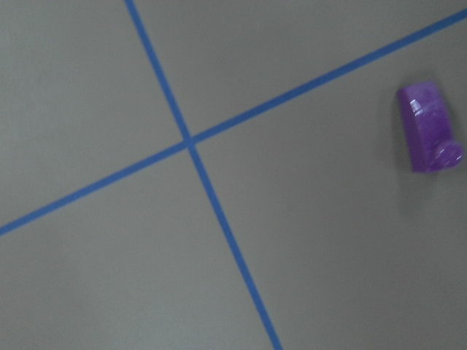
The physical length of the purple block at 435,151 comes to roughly 0.094 m.
